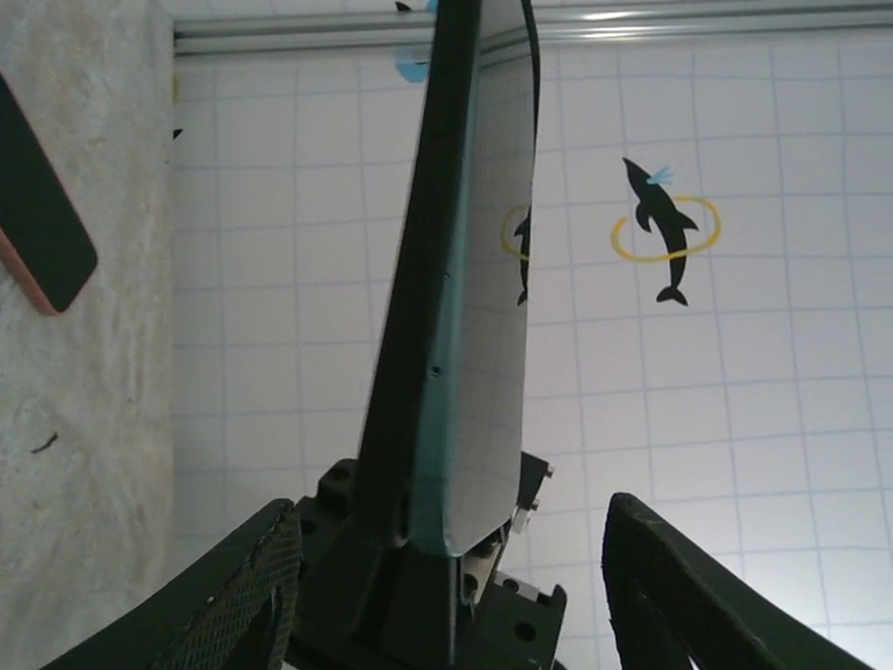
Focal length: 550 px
how far r the fingers from the phone at [48, 251]
Answer in meters. -> Distance is 0.39m.
